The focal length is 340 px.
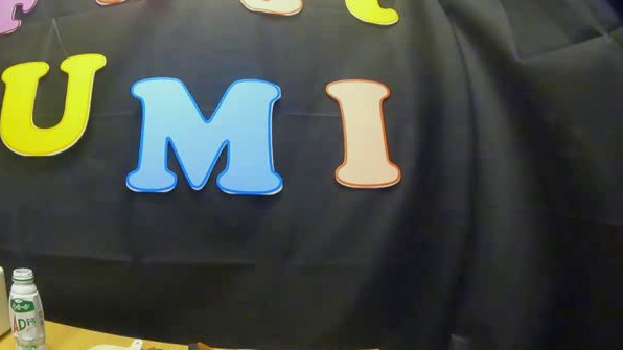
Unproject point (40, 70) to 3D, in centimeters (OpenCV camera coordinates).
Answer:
(-64.2, -34.1, 63.3)

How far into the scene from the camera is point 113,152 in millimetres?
667

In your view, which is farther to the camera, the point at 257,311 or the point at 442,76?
the point at 442,76

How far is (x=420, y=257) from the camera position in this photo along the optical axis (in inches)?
31.60

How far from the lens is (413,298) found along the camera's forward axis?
0.792 metres

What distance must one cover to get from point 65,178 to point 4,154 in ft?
0.655

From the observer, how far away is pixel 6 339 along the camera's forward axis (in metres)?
0.384

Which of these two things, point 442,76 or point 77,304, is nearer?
point 77,304

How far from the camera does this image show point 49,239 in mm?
600

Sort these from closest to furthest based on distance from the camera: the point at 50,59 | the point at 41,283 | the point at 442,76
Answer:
the point at 41,283 < the point at 50,59 < the point at 442,76

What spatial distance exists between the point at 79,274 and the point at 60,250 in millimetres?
82

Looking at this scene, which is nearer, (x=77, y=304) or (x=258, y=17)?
(x=77, y=304)

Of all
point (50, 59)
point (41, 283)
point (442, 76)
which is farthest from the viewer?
point (442, 76)

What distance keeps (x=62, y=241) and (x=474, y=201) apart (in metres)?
0.984

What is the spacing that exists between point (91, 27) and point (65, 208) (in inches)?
21.73

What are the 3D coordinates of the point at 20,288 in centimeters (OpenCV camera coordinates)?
(-44.3, 20.4, 36.3)

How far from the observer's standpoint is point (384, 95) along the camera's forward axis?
2.750 feet

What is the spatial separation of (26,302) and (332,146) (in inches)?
28.28

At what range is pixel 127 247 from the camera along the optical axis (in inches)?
25.67

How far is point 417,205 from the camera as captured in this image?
81.4cm

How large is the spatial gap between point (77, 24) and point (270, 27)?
505mm

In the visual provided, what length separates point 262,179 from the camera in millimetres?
748

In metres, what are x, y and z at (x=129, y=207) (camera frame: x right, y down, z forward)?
(-0.392, 0.077, 0.664)
